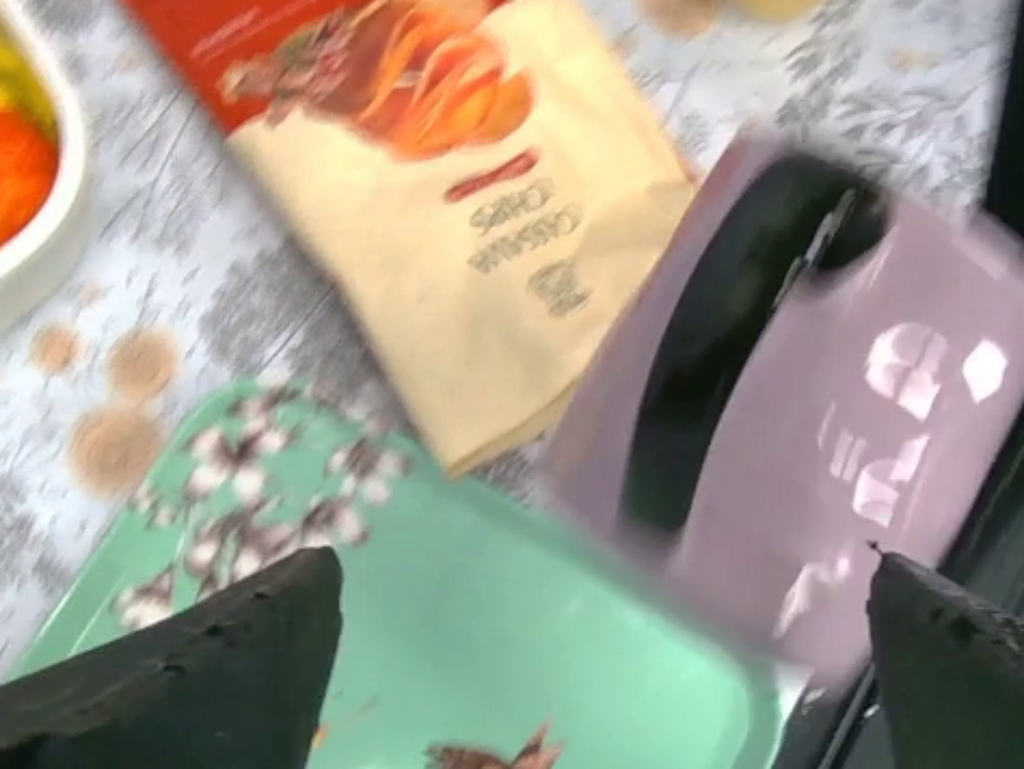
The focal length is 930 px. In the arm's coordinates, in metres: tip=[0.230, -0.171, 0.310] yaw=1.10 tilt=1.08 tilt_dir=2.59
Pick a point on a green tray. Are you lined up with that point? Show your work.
Green tray: pixel (502, 640)
Going straight down, the gripper lands at: (509, 616)
Error right in the image ≈ -0.003 m
Error up in the image ≈ -0.010 m
Image right, in the arm's axes = (cos(yaw), sin(yaw)) = (cos(1.10), sin(1.10)) = (0.454, 0.891)
Image up, in the arm's axes = (-sin(yaw), cos(yaw)) = (-0.891, 0.454)
Move = error right × image right + error up × image up = -0.003 × (0.454, 0.891) + (-0.010) × (-0.891, 0.454) = (0.008, -0.007) m
Target = tip + move = (0.230, -0.171) + (0.008, -0.007) = (0.238, -0.178) m
Length of the move = √(0.008² + (-0.007)²) = 0.011 m
Lined up (within 0.02 m)? 0.011 < 0.02, so yes
